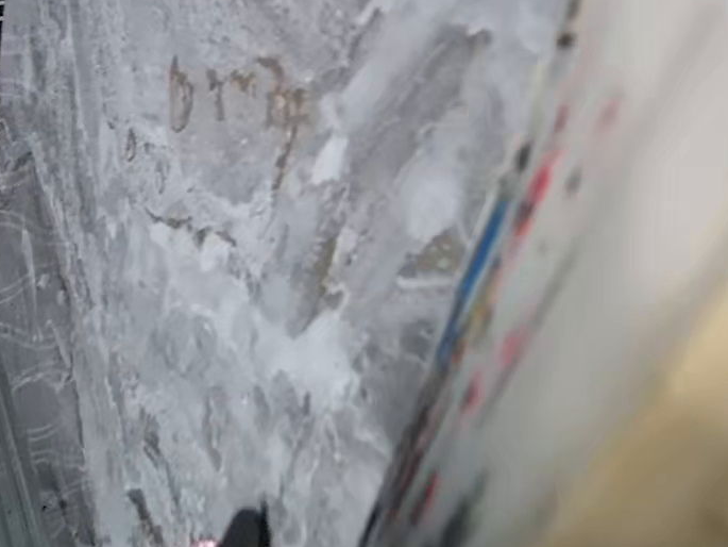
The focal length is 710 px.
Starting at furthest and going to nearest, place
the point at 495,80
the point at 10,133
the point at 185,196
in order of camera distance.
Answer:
the point at 10,133, the point at 185,196, the point at 495,80

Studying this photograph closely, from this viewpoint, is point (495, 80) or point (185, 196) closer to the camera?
point (495, 80)

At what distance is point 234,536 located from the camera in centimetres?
9.3

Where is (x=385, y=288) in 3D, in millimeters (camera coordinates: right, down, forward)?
(3, 1, 111)

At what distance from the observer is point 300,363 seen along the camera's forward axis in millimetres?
133

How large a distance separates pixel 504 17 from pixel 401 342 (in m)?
0.047

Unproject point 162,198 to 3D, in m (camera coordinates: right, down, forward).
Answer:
(-0.050, -0.018, 0.174)

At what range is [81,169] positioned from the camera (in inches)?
8.71

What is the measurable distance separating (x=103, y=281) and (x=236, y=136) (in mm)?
88

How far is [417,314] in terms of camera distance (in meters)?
0.106

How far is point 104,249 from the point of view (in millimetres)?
209

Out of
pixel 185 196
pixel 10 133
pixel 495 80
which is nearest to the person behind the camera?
pixel 495 80

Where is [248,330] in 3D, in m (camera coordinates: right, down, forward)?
(-0.023, 0.010, 0.146)

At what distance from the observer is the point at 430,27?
0.097 metres

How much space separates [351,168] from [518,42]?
0.038m

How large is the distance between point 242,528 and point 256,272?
0.056 m

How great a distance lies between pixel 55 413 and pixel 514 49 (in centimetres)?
22.6

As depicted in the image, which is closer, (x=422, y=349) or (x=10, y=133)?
(x=422, y=349)

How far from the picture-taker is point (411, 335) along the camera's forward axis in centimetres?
10.8

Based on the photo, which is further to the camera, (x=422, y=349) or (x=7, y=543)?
(x=7, y=543)

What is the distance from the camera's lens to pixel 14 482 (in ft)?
1.025

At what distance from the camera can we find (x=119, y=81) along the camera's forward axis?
0.623ft

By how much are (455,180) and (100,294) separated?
0.487 feet
